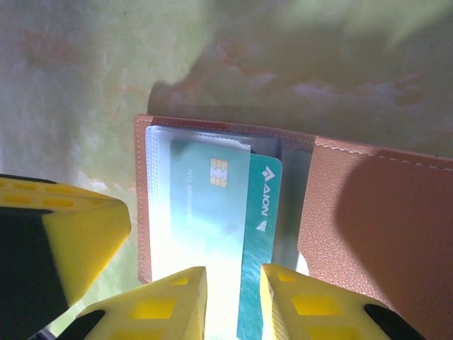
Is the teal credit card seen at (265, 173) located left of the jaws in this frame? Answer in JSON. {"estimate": false}
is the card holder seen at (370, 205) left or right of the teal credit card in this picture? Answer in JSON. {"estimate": "right"}
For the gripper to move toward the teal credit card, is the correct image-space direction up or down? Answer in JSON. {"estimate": "up"}
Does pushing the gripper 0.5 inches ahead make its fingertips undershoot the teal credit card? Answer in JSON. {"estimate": true}
